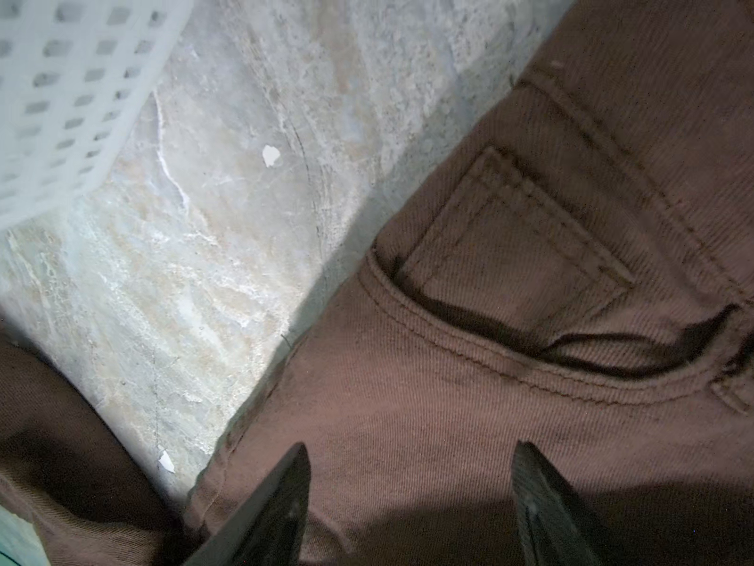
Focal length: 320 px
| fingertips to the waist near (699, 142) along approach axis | 2.3cm. |
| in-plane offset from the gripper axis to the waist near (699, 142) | Right 7.4cm, up 8.1cm. |
